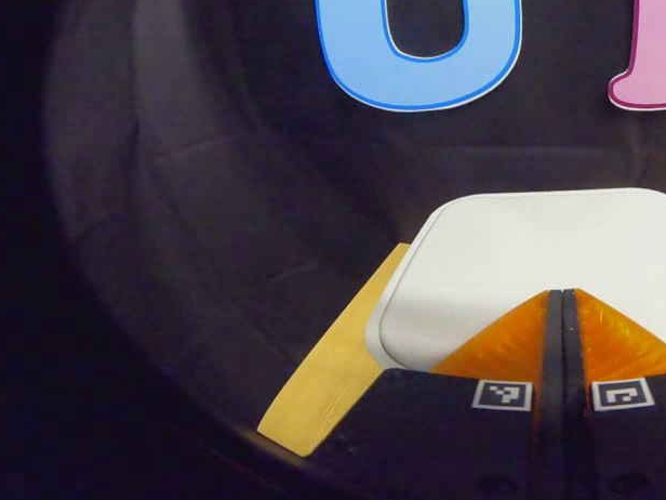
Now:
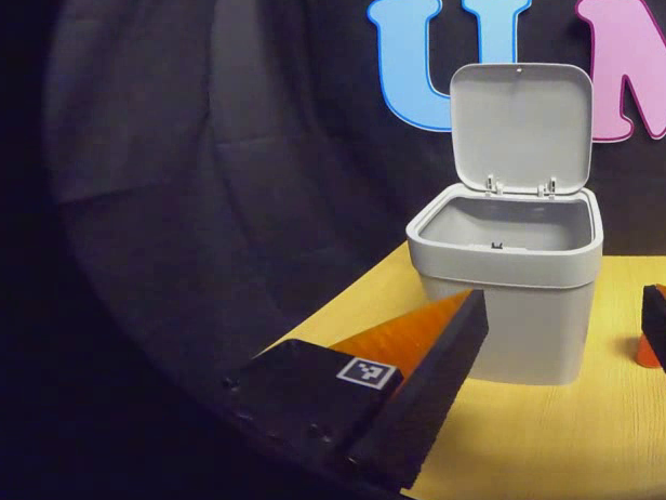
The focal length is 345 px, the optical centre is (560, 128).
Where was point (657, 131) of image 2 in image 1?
out of view
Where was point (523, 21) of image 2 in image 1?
out of view
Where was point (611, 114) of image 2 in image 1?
[665, 68]
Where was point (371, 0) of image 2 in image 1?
out of view
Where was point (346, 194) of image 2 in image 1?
[309, 205]
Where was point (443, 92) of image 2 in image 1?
[411, 53]
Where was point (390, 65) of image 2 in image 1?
[333, 22]
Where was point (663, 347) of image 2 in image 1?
on the gripper
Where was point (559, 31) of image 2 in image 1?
out of view
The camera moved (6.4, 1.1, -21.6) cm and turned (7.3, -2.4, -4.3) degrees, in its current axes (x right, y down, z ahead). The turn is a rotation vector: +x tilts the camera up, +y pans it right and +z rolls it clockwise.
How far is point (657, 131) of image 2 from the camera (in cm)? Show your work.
Same point in image 1: out of view, so can't triangulate
Depth ≈ 65.8 cm
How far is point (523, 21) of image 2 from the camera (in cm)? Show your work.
Same point in image 1: out of view, so can't triangulate
Depth ≈ 61.4 cm
